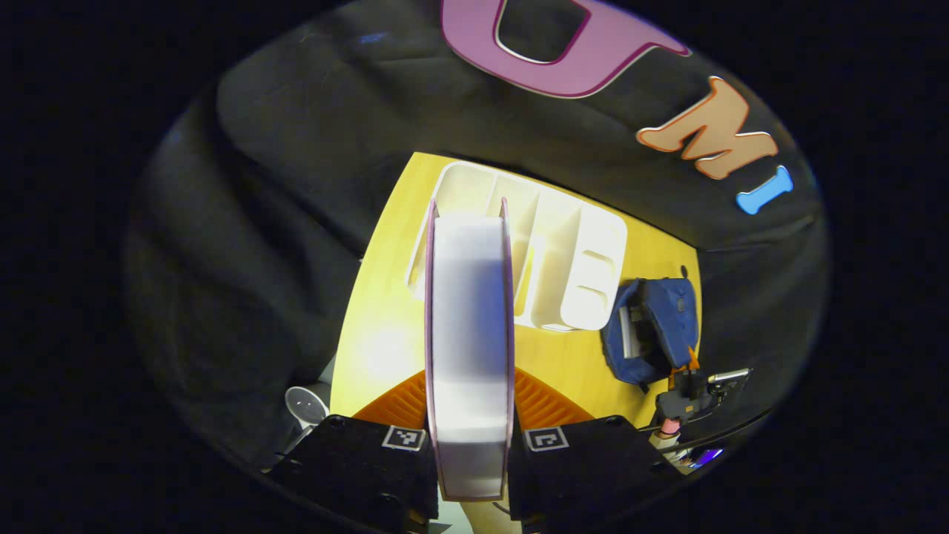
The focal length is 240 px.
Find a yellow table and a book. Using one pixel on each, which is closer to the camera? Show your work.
Yellow table: pixel (386, 349), depth ≈ 40.1 cm
Book: pixel (470, 349), depth ≈ 9.9 cm
Compare the depths: 9.9 < 40.1
Answer: book
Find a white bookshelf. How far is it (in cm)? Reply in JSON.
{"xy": [564, 260], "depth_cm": 39.9}
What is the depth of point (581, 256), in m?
0.37
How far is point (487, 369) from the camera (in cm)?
9.6
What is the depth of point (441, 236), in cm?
11.5
